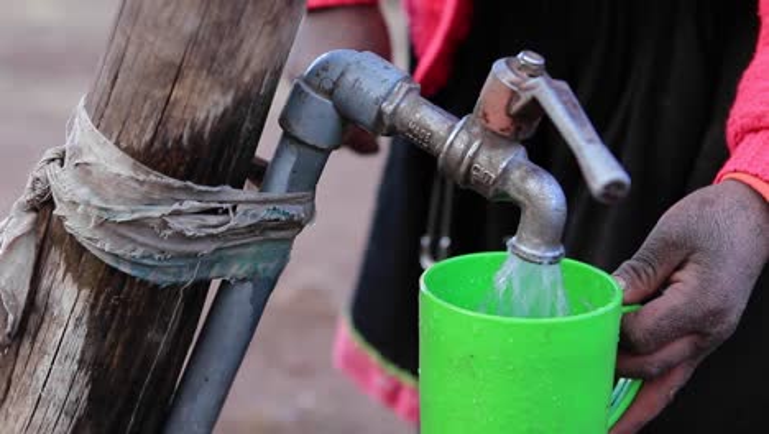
From the water tap at column 457, row 138, how far is the mug rim at column 523, row 319? [inches] Digits only. Answer: 3.6
What's the z-distance of the mug rim at column 523, row 319 from the camera? [inches] Digits only. Answer: 31.6
What depth would a depth sensor at the camera report for the water tap at column 457, row 138? [inches] Digits only. Answer: 33.4
Compute the real length of the water tap at column 457, row 138. [inches] Digits only. Answer: 5.8
